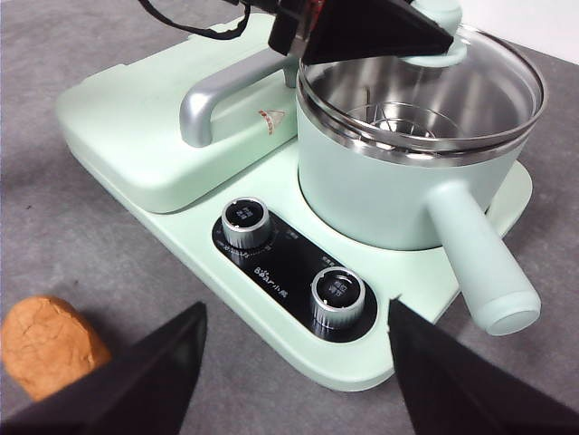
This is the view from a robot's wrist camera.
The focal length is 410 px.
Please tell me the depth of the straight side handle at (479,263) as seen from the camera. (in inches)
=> 8.1
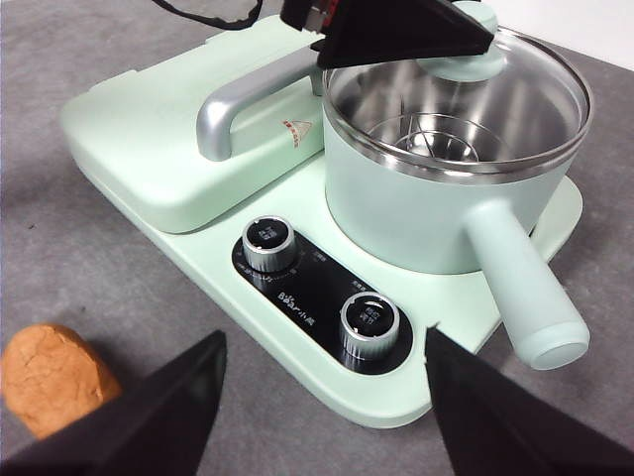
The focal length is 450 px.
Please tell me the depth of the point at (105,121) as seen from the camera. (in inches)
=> 13.5
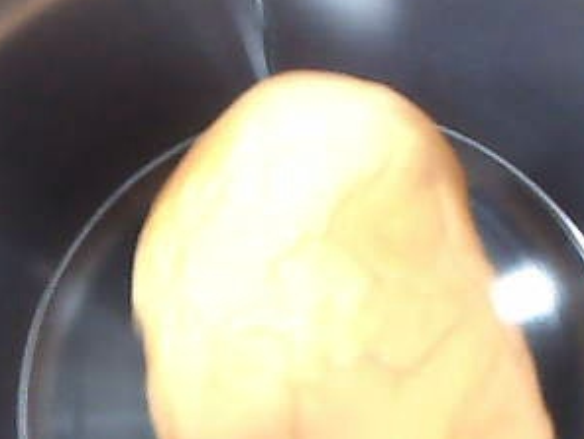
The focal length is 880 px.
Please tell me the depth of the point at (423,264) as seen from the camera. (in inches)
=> 3.9
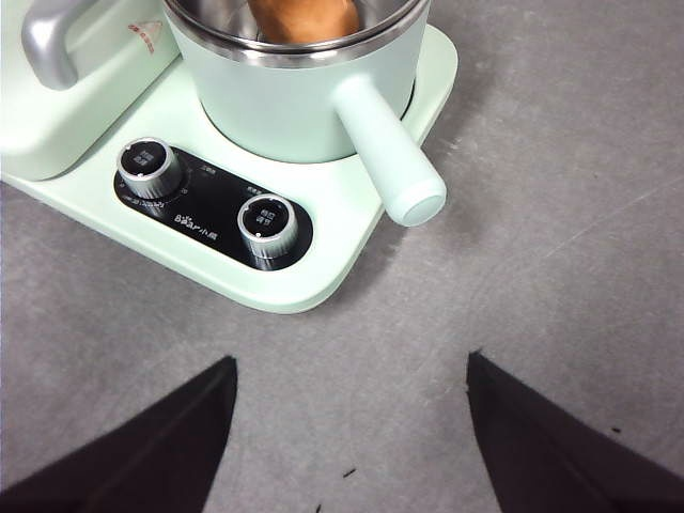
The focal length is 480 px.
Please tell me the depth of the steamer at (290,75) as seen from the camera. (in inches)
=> 9.8
